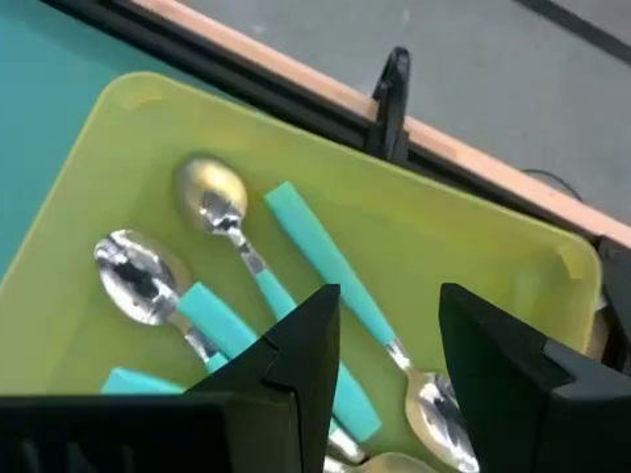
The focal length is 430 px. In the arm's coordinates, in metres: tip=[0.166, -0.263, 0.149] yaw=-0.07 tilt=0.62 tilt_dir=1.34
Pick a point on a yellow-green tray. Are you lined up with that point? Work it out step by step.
Yellow-green tray: at (138, 107)
Spot straight below the gripper: (349, 330)
Gap right in the image ≈ -0.110 m
Gap up in the image ≈ 0.104 m
Image right, in the arm's axes = (cos(yaw), sin(yaw)) = (cos(-0.07), sin(-0.07)) = (0.998, -0.070)
Image up, in the arm's axes = (-sin(yaw), cos(yaw)) = (0.070, 0.998)
Move = gap right × image right + gap up × image up = -0.110 × (0.998, -0.070) + 0.104 × (0.070, 0.998) = (-0.103, 0.111) m
Target = tip + move = (0.166, -0.263) + (-0.103, 0.111) = (0.063, -0.152) m
Distance to move = √((-0.103)² + 0.111²) = 0.151 m
Lined up (within 0.02 m)? 0.151 ≥ 0.02, so no
